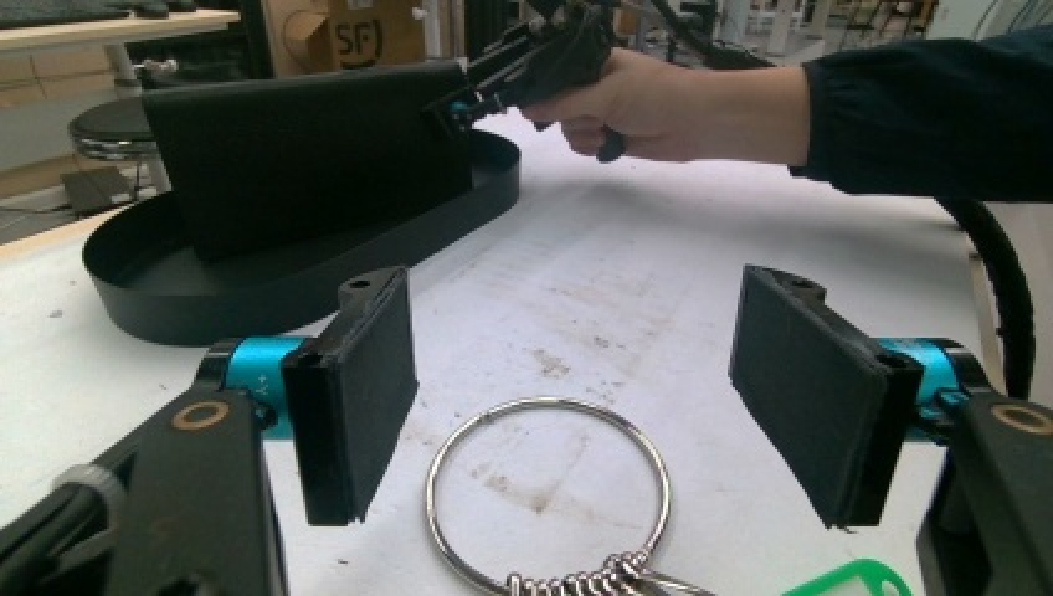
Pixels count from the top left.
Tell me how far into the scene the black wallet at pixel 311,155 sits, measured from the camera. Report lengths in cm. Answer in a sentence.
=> The range from the camera to the black wallet at pixel 311,155 is 35.4 cm.
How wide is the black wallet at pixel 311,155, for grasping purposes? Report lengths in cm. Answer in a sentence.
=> The span of the black wallet at pixel 311,155 from edge to edge is 10.1 cm.
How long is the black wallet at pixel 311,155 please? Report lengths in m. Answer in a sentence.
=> Judging from the image, the black wallet at pixel 311,155 is about 0.194 m long.
